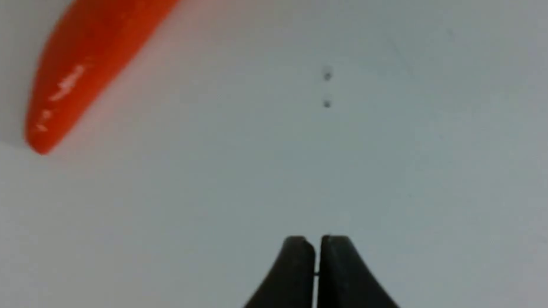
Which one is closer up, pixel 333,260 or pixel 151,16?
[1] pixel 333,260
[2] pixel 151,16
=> 1
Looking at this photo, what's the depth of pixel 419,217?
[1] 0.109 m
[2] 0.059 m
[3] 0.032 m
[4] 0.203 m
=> 4
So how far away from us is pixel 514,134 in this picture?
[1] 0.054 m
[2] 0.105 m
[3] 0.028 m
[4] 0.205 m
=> 4
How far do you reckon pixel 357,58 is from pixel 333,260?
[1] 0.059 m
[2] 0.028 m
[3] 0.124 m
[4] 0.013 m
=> 3
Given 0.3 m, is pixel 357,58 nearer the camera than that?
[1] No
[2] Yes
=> 2
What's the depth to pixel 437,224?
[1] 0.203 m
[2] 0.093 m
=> 1
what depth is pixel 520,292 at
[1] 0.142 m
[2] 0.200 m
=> 2
